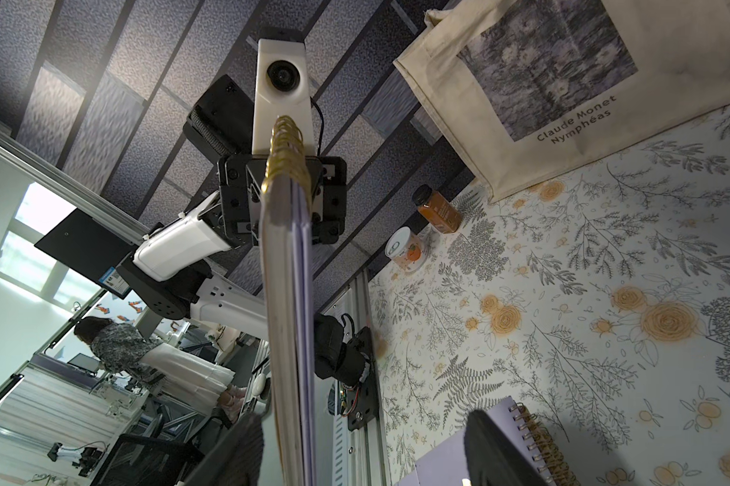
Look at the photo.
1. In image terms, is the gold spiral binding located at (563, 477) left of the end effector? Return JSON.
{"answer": false}
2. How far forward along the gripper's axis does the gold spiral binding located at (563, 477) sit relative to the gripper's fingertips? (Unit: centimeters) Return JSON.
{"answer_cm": 10.0}
